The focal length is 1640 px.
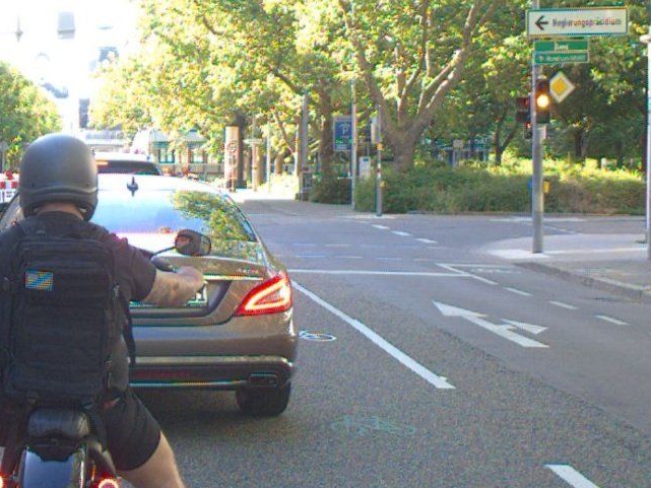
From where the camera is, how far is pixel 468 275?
2452 centimetres

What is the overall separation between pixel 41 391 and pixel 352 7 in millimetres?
55177

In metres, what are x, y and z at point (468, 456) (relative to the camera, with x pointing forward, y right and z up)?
(9.08, 0.77, -1.09)

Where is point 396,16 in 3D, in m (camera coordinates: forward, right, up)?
(54.58, 2.32, 7.19)

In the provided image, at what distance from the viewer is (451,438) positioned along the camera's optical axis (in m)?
9.55

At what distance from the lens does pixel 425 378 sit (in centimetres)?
1213

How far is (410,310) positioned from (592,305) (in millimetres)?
2901

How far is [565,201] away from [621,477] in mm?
45146

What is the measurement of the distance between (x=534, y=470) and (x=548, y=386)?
334 cm

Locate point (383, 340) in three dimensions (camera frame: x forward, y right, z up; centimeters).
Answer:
(1477, 51, -81)

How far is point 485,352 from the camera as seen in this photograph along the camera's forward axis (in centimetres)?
1416

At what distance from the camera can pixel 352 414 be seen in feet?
33.5

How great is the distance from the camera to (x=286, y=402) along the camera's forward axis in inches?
398

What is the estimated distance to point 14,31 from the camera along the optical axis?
50.8 metres

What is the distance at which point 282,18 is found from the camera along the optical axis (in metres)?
71.8

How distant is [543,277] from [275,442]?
52.9 ft

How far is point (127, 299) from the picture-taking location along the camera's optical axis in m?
4.88
